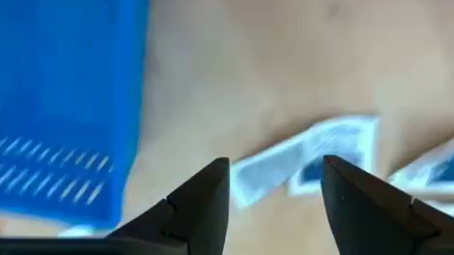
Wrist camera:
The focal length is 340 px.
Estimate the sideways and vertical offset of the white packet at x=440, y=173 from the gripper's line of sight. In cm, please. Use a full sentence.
Move 10.6 centimetres to the right and 4.8 centimetres down to align with the white packet at x=440, y=173.
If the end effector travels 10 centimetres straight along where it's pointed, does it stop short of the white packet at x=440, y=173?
Nope.
